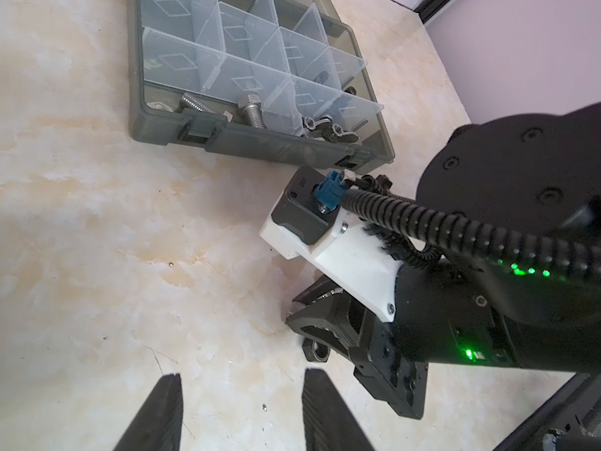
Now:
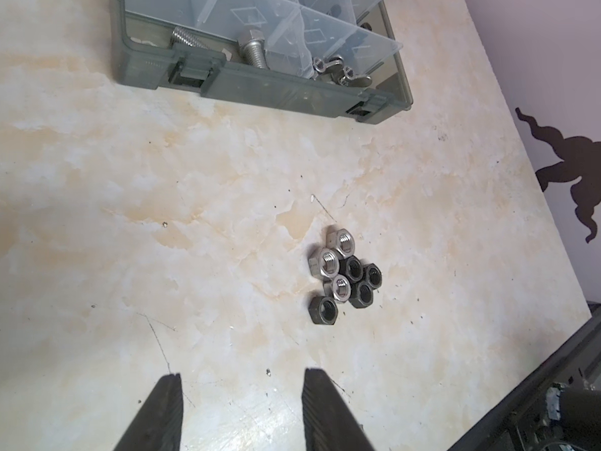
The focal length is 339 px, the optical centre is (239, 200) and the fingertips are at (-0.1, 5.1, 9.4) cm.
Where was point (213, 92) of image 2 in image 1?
[216, 147]
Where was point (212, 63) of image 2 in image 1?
[215, 124]
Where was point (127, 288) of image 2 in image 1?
[135, 323]
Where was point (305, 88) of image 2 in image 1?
[297, 144]
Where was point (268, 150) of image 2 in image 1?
[264, 198]
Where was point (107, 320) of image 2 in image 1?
[117, 351]
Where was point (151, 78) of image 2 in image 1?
[162, 136]
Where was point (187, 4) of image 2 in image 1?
[194, 74]
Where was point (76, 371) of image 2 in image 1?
[87, 399]
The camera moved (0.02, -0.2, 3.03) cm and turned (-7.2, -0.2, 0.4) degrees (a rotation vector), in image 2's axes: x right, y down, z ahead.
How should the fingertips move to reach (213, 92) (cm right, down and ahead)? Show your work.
In image 1: (216, 147)
Lens distortion: small, but non-square pixels can throw off triangulation
Estimated depth ≈ 27.5 cm
Right of the camera ≈ -2.1 cm
Down from the camera ≈ -8.2 cm
Offset = (right, down, depth) − fingertips = (-2.1, -8.2, 27.5) − (-0.1, 5.1, 9.4) = (-2.0, -13.3, 18.1) cm
Is that point where the fingertips would close? no
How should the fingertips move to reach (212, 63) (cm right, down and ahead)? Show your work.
In image 1: (215, 124)
Lens distortion: small, but non-square pixels can throw off triangulation
Estimated depth ≈ 24.3 cm
Right of the camera ≈ -2.0 cm
Down from the camera ≈ -9.2 cm
Offset = (right, down, depth) − fingertips = (-2.0, -9.2, 24.3) − (-0.1, 5.1, 9.4) = (-1.9, -14.3, 14.9) cm
Is that point where the fingertips would close? no
